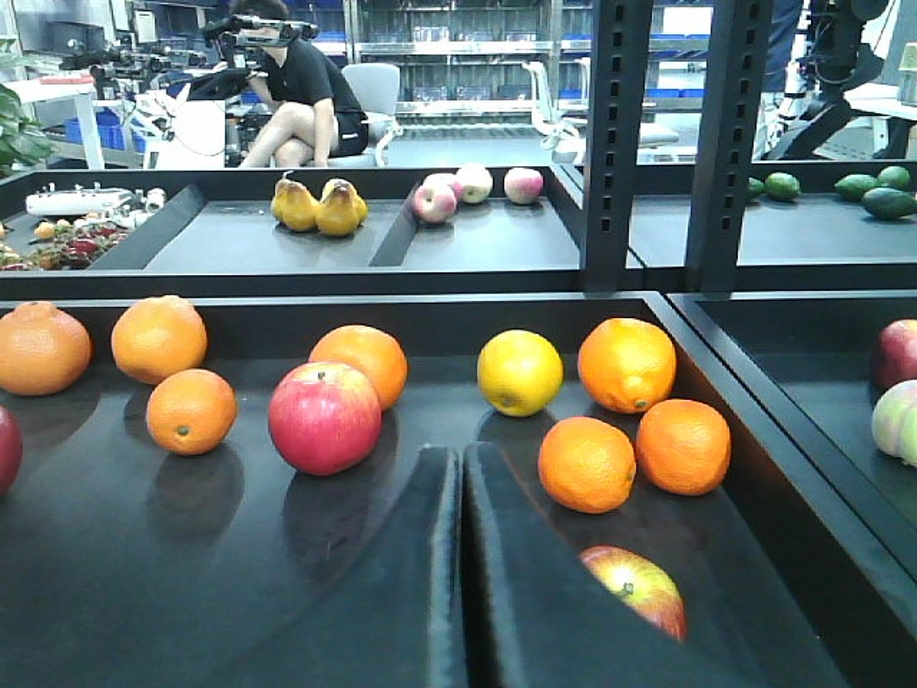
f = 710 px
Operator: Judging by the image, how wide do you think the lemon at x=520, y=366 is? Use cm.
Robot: 8.3 cm
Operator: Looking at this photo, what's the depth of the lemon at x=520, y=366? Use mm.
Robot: 667 mm
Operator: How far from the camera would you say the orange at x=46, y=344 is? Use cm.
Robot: 74.1 cm
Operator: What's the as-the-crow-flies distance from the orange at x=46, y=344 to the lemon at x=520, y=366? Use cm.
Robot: 48.6 cm
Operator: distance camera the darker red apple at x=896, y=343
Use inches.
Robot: 28.2 in
